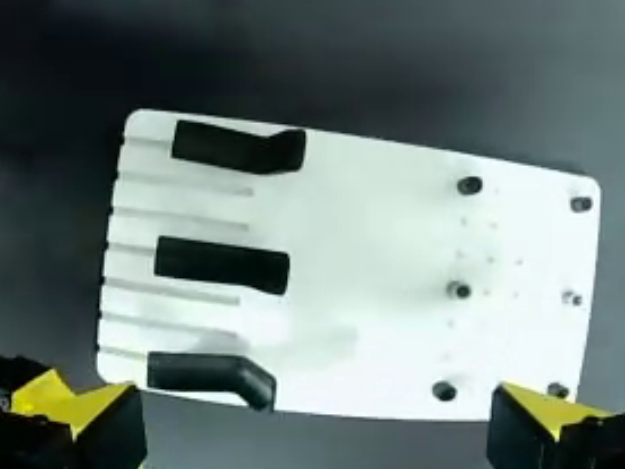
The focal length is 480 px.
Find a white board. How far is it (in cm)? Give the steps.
Position in the image: (367, 329)
Opposite edges: (328, 414), (369, 140)
Size in the image = sqrt((369 - 328)**2 + (414 - 140)**2) = 277 px
Real size ~ 15.7 cm
Depth = focal length * real size / size in the image = 480 * 15.7 / 277 = 27.2 cm
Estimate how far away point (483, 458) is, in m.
0.273
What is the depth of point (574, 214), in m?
0.281
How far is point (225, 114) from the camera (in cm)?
26.6
